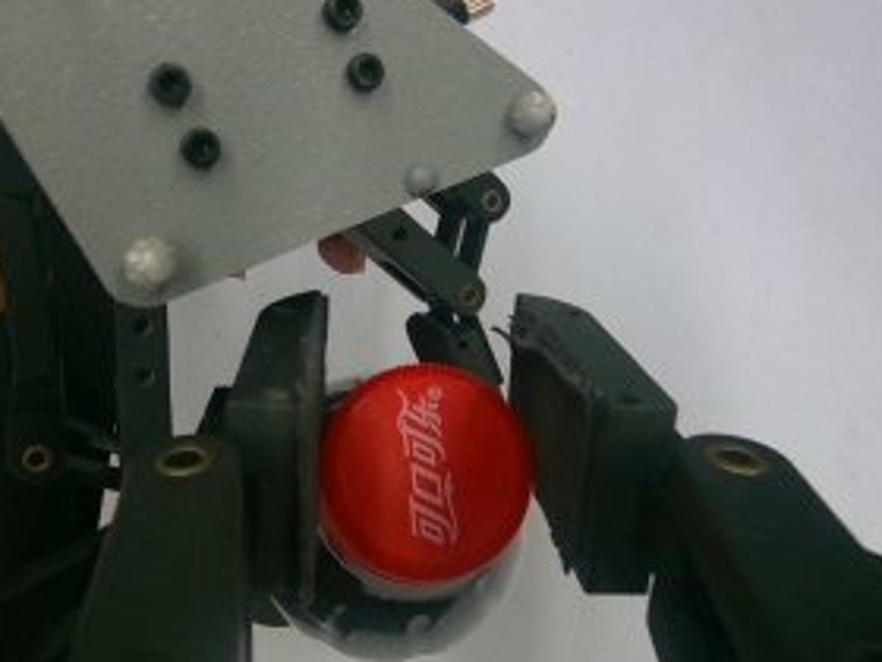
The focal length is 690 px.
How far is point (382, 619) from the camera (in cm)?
13.7
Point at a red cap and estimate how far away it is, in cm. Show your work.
Location: (426, 449)
Edge pixels: (425, 367), (425, 584)
Span in pixels = 584 − 367 = 217 px
Actual span ≈ 2.7 cm
Depth = focal length × actual span / span in pixels = 690 × 2.7 / 217 = 8.6 cm
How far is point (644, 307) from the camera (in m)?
0.309
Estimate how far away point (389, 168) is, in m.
0.087
